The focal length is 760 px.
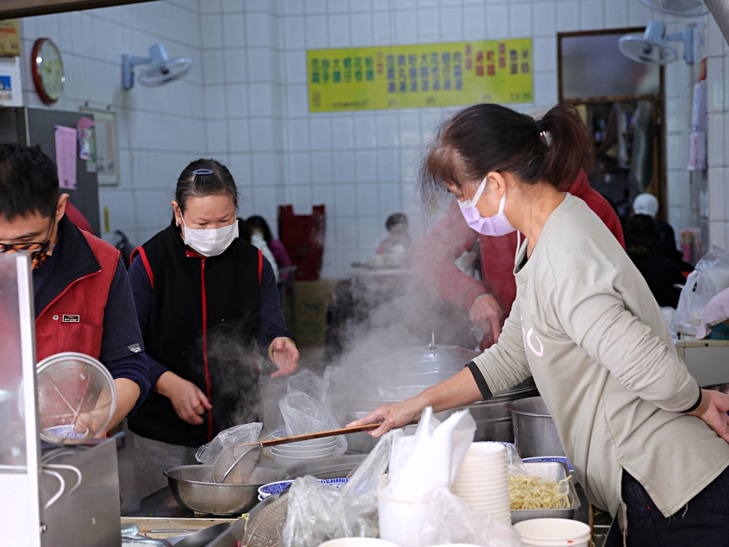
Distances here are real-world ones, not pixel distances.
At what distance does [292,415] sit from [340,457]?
0.26 m

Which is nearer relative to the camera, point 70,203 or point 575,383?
point 575,383

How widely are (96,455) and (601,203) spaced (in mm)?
1853

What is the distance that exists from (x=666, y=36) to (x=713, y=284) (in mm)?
3720

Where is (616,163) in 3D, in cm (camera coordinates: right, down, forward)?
(267, -117, 808)

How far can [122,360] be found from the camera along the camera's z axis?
195cm

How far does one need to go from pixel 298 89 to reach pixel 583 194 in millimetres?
5656

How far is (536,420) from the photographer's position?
6.69 ft

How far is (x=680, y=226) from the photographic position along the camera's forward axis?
7.42 m

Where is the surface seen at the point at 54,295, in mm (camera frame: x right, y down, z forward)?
(-722, 51, 1782)

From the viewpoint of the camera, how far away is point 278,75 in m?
7.76

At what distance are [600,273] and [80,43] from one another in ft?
16.9

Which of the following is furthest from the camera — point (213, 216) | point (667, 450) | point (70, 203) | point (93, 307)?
point (70, 203)

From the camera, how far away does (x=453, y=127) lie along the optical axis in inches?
65.7

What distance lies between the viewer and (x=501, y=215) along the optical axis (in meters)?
1.70

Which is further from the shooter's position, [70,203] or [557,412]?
[70,203]

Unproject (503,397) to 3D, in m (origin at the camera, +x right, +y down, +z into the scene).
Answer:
(0.42, 0.37, 2.27)

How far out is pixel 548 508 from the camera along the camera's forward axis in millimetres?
1531

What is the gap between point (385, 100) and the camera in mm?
7655

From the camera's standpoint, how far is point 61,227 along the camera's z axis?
181cm

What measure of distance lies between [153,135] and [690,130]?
4.49 meters

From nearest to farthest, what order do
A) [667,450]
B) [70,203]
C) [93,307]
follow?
1. [667,450]
2. [93,307]
3. [70,203]

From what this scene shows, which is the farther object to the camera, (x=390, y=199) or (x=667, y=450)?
(x=390, y=199)
